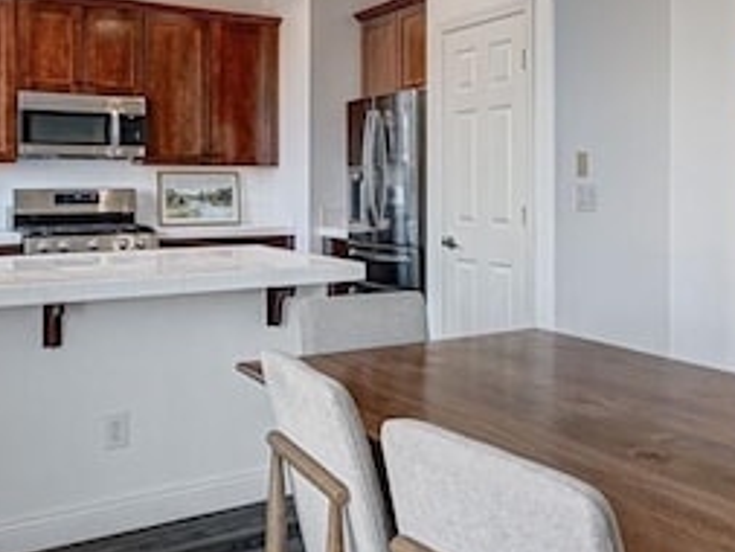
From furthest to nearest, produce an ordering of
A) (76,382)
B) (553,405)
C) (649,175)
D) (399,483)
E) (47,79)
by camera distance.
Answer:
(47,79) → (649,175) → (76,382) → (553,405) → (399,483)

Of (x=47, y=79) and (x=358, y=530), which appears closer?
(x=358, y=530)

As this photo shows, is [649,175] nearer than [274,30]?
Yes

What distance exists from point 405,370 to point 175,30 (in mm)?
4499

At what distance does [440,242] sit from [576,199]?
97 centimetres

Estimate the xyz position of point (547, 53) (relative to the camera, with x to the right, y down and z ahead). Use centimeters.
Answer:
(77, -94, 350)

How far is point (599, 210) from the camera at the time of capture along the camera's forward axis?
3.68 m

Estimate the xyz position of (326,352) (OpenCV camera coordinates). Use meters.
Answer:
(-0.09, 0.20, 2.39)

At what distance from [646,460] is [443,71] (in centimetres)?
314

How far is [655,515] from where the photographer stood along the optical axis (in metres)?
1.18

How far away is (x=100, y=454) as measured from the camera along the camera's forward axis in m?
3.11

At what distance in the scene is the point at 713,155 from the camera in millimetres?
3640

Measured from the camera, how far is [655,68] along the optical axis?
3745mm

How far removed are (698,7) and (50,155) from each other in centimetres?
399

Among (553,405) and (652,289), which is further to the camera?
(652,289)

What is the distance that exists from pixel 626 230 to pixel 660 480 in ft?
8.54

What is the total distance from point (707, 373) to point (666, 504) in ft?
2.65

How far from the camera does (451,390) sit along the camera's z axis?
187 cm

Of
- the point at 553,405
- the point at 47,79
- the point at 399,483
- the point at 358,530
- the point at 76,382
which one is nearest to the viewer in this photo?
the point at 399,483

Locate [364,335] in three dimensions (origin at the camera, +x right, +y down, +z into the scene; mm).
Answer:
(7, 157, 2455)

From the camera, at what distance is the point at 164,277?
2.96 m

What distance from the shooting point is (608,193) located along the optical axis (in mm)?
3694

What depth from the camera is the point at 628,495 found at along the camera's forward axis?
1259 millimetres
